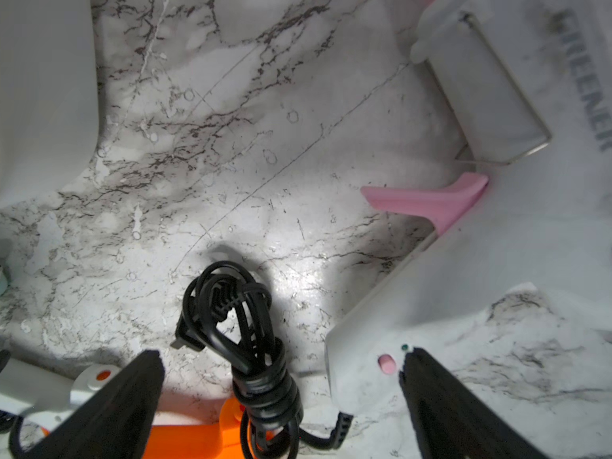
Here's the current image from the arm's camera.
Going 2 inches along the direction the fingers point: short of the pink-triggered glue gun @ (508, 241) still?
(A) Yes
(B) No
B
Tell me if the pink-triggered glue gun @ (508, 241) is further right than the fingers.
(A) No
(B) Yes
B
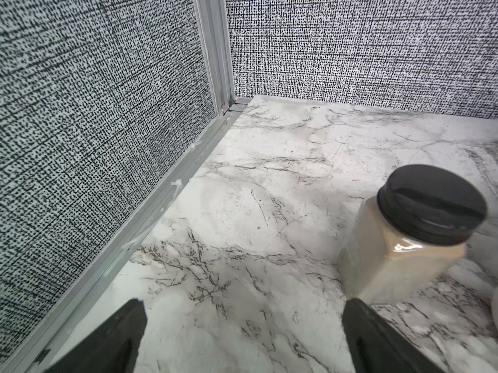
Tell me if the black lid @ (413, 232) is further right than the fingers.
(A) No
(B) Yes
B
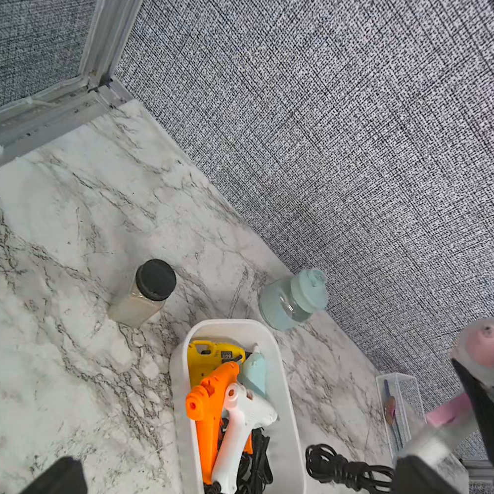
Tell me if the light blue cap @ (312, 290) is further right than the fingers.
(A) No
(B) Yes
B
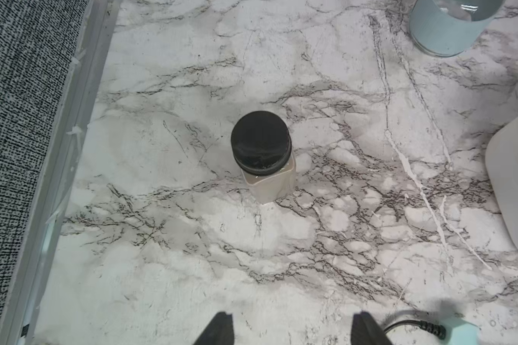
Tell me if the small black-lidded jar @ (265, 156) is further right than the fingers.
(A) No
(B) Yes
A
